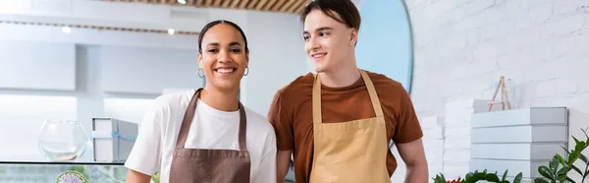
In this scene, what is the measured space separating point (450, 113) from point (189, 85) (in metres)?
4.61

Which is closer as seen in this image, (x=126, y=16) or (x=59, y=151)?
(x=59, y=151)

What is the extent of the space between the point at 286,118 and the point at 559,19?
1108mm

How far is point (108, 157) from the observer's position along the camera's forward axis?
211cm

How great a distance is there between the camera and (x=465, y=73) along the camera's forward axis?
8.02ft

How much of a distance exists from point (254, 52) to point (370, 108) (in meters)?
4.11

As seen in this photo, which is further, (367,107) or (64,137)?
(64,137)

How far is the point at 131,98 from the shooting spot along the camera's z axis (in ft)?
21.1

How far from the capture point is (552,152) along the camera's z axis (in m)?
1.77

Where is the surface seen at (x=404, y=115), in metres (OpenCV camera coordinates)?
(0.32, 0.07, 1.50)

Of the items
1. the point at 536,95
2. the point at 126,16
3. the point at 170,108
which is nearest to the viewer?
the point at 170,108

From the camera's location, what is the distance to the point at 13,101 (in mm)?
6074

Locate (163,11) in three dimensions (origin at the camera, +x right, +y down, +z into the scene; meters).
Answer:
(-1.37, -0.84, 5.41)

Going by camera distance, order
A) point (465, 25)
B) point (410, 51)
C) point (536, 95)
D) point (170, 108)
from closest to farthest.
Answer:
point (170, 108), point (536, 95), point (465, 25), point (410, 51)

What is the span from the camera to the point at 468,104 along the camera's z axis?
7.25ft

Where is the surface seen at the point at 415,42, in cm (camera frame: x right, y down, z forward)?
(70, -28, 298)

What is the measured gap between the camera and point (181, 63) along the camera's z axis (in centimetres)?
651

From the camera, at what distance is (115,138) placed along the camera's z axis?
212 cm

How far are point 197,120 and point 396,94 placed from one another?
0.57 m

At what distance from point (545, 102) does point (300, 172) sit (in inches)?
40.4

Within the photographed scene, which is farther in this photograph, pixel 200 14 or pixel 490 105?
pixel 200 14

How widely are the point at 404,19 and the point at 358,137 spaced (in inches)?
70.7

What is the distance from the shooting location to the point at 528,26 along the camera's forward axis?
2.02m
